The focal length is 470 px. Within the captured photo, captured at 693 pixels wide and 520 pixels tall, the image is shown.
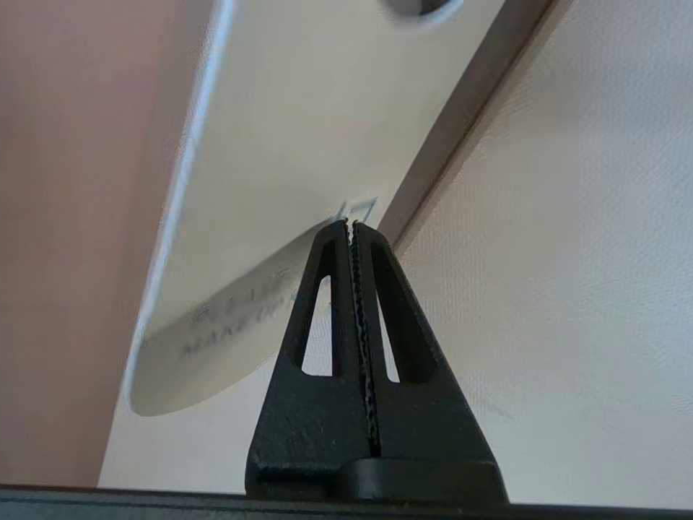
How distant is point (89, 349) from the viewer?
1.255 ft

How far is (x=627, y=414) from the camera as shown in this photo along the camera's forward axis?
0.655 ft

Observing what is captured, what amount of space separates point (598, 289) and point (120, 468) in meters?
0.390

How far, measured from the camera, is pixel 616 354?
19.1 cm

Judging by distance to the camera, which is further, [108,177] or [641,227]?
[108,177]

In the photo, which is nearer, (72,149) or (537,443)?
(537,443)

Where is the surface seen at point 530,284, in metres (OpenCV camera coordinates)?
(0.072, 0.010, 0.190)

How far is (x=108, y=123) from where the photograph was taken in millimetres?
275

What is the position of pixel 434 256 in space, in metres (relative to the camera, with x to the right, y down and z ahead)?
(0.036, -0.002, 0.199)

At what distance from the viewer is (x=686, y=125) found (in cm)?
15.0

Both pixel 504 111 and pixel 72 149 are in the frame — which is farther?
pixel 72 149

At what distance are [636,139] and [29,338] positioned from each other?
0.487 metres

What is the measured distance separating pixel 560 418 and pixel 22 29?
372 millimetres

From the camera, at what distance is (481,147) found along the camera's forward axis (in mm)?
174

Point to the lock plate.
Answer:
(321, 115)

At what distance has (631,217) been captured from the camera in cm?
16.7

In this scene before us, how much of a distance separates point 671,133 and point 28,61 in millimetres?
343

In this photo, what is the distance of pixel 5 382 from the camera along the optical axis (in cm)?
47.8
